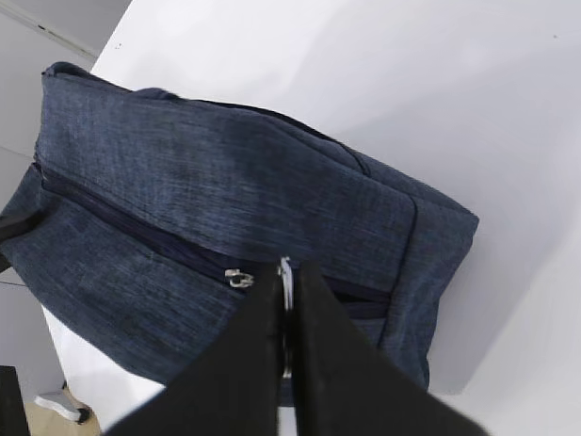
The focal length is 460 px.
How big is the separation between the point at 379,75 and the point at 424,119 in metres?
0.06

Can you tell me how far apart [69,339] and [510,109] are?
49.7cm

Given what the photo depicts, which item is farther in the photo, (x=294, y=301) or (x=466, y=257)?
(x=466, y=257)

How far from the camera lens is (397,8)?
35.4 centimetres

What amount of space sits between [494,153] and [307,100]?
0.17m

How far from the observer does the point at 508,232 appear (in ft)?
0.86

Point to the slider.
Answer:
(236, 278)

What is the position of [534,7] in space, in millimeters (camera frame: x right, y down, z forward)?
(154, -133, 288)

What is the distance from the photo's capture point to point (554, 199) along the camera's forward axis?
0.25 metres

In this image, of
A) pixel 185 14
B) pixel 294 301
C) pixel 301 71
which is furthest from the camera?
pixel 185 14

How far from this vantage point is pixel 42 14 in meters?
0.89

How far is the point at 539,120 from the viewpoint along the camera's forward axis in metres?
0.27

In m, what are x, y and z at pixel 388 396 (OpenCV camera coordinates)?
(0.014, 0.025, 0.066)

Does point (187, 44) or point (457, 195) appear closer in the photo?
point (457, 195)

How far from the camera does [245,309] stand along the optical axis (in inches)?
3.68

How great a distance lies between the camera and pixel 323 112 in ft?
1.23

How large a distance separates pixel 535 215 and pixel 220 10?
0.41 meters

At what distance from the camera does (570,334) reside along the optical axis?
23.3 cm
